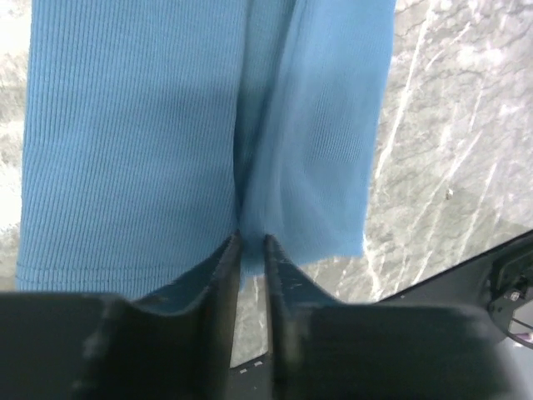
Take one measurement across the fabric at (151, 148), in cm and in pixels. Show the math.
Actual span ≈ 18.0 cm
Edges: (23, 148), (373, 148)
Span in the image = 373 - 23 = 350 px
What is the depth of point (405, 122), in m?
0.216
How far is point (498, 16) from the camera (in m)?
0.225
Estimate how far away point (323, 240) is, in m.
0.197
